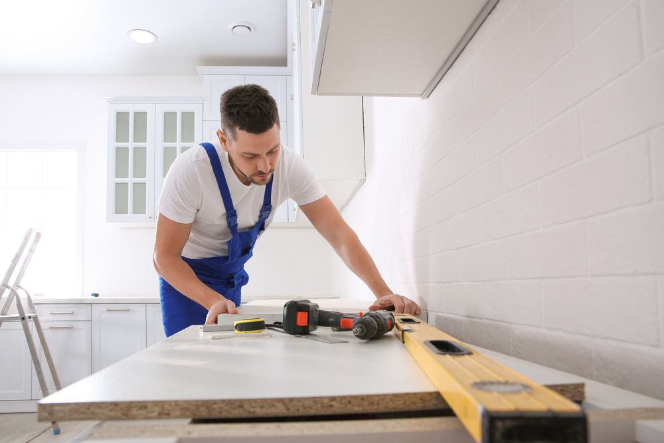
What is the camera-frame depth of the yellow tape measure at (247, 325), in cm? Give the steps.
Edge pixels: (234, 327), (265, 324)
True size across the line of sight ≈ 7.2 cm
Size in the image = √((265 − 234)² + (327 − 324)²) = 31 px
Focal length ≈ 420 px
Depth = focal length × true size / size in the image = 420 × 7.2 / 31 = 97.5 cm
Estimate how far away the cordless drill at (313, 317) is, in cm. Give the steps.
Edge pixels: (282, 315), (394, 324)
True size across the line of sight ≈ 26.0 cm
Size in the image = √((394 − 282)² + (324 − 315)²) = 112 px
Depth = focal length × true size / size in the image = 420 × 26.0 / 112 = 97.5 cm
